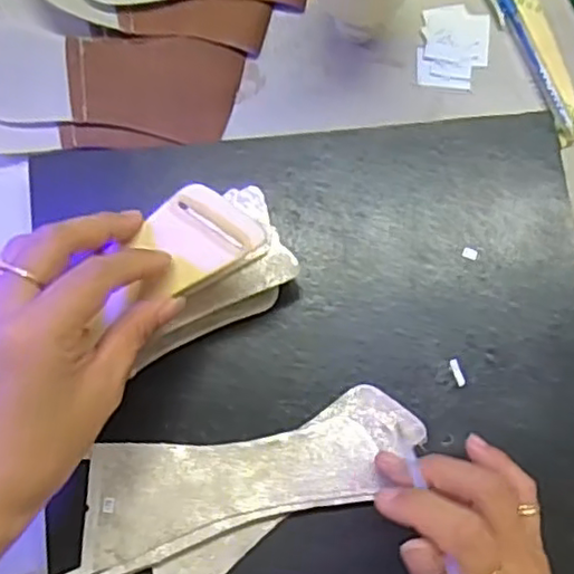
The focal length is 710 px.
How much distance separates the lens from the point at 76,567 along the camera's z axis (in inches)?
14.04

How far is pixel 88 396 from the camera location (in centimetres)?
30.3

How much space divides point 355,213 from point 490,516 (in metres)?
0.19

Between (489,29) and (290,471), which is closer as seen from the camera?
(290,471)

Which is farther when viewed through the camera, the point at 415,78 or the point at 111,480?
the point at 415,78

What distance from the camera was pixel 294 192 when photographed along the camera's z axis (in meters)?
0.41

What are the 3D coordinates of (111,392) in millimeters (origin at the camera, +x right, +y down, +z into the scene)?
(-76, 47, 311)

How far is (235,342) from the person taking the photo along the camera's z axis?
1.278ft

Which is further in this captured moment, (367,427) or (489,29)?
(489,29)

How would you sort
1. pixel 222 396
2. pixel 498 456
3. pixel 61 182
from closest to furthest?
pixel 498 456, pixel 222 396, pixel 61 182

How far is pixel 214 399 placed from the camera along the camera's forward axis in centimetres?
37.8

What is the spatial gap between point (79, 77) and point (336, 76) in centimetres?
15.0

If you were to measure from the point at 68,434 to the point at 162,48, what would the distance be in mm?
254

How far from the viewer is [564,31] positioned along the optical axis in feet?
1.45

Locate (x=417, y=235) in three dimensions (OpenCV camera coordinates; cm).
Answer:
(7.3, -2.8, 39.7)

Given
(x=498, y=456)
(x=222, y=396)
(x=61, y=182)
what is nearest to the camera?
(x=498, y=456)

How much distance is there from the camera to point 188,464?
0.36 metres

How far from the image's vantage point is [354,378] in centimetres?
38.0

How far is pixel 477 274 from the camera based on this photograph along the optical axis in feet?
1.28

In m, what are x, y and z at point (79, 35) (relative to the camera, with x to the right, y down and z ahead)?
(-0.118, -0.143, 0.443)

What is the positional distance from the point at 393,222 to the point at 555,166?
0.10m

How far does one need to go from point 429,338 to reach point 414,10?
208mm

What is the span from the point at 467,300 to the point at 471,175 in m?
0.07
